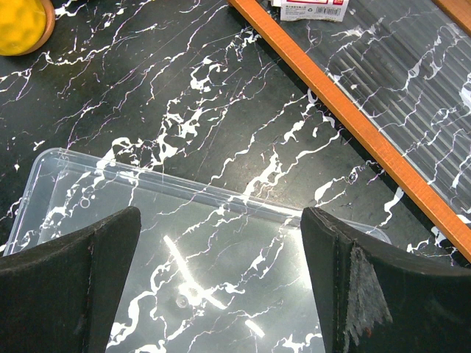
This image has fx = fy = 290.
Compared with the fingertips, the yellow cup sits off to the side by 219 mm to the left.
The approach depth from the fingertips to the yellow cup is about 255 mm.
